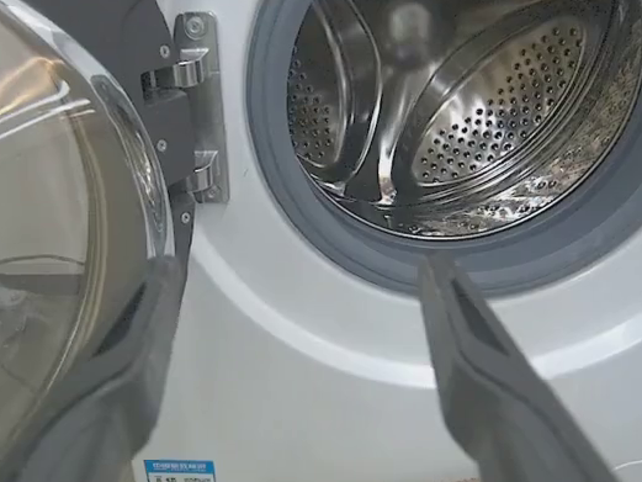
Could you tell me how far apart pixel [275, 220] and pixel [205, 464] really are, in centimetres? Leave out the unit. 26.1
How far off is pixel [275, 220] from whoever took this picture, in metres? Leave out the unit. 0.479
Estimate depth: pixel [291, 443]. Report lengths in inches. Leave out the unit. 22.1
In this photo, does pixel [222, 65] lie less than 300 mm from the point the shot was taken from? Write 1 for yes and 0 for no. 0
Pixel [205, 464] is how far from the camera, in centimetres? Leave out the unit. 57.6
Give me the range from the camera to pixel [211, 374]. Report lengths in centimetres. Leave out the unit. 52.5
